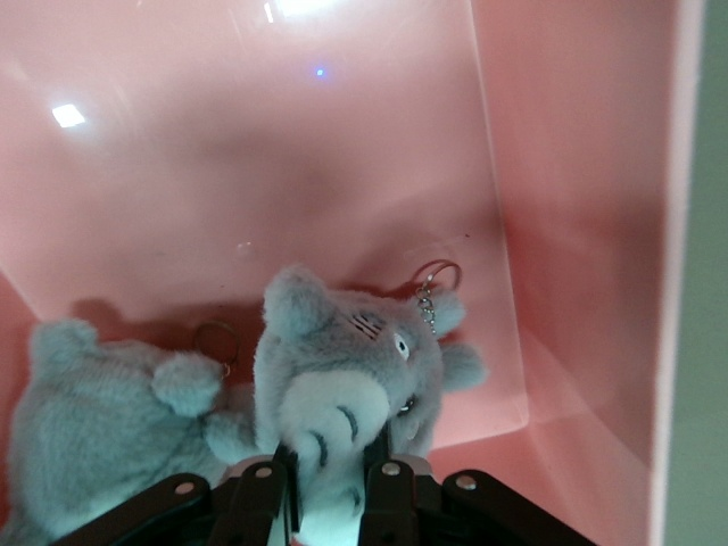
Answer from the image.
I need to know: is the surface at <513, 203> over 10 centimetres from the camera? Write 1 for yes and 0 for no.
1
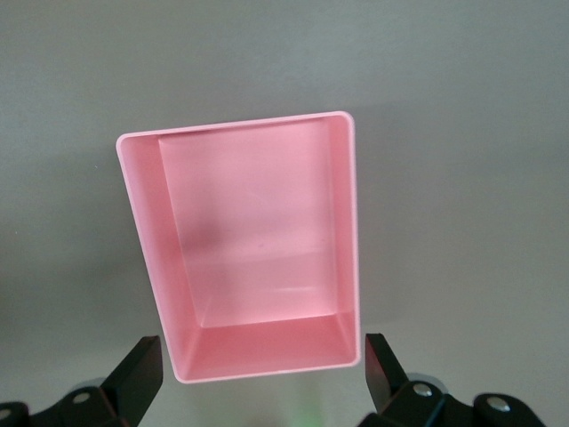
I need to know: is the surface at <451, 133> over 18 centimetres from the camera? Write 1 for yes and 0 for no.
1
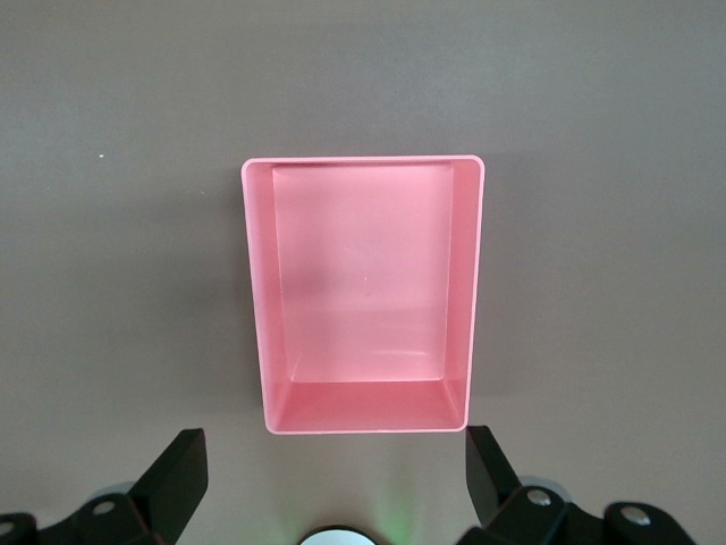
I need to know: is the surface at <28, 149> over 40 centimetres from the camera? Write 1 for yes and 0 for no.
1
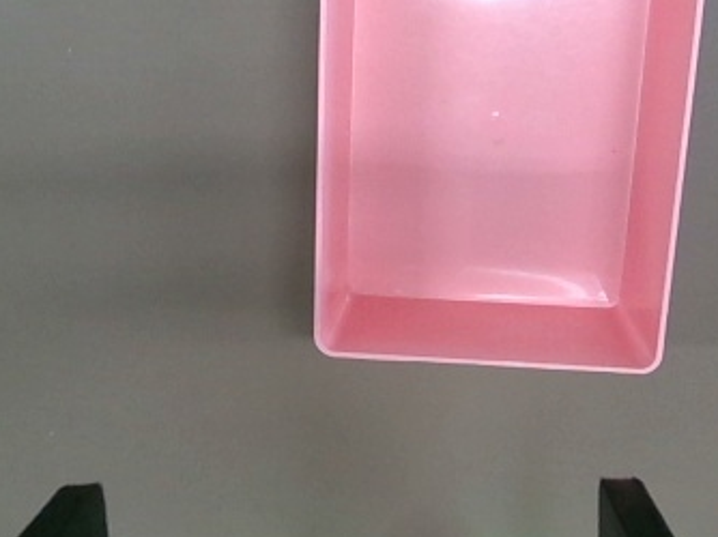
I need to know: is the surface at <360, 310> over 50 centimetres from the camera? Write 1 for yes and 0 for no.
1
